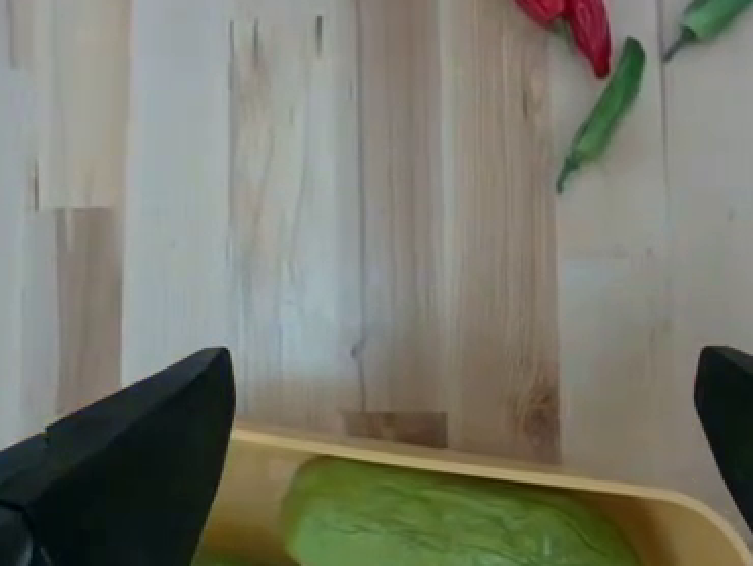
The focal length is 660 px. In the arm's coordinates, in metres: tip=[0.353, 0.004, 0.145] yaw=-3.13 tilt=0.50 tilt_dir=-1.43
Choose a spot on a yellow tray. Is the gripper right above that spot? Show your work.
Yellow tray: pixel (694, 554)
Going straight down, the gripper lands at: (460, 371)
Error right in the picture ≈ 0.070 m
Error up in the picture ≈ -0.054 m
Picture right, in the arm's axes = (cos(yaw), sin(yaw)) = (cos(-3.13), sin(-3.13)) = (-1.000, -0.012)
Picture up, in the arm's axes = (-sin(yaw), cos(yaw)) = (0.012, -1.000)
Move = error right * picture right + error up * picture up = 0.070 * (-1.000, -0.012) + (-0.054) * (0.012, -1.000) = (-0.071, 0.053) m
Target = tip + move = (0.353, 0.004) + (-0.071, 0.053) = (0.282, 0.057) m
Distance to move = sqrt((-0.071)^2 + 0.053^2) = 0.089 m
Lined up (within 0.02 m)? 0.089 >= 0.02, so no
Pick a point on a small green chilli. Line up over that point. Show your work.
Small green chilli: pixel (717, 7)
Going straight down, the gripper lands at: (460, 371)
Error right in the picture ≈ 0.101 m
Error up in the picture ≈ 0.138 m
Picture right, in the arm's axes = (cos(yaw), sin(yaw)) = (cos(-3.13), sin(-3.13)) = (-1.000, -0.012)
Picture up, in the arm's axes = (-sin(yaw), cos(yaw)) = (0.012, -1.000)
Move = error right * picture right + error up * picture up = 0.101 * (-1.000, -0.012) + 0.138 * (0.012, -1.000) = (-0.099, -0.139) m
Target = tip + move = (0.353, 0.004) + (-0.099, -0.139) = (0.254, -0.135) m
Distance to move = sqrt((-0.099)^2 + (-0.139)^2) = 0.171 m
Lined up already (within 0.02 m)? 0.171 >= 0.02, so no
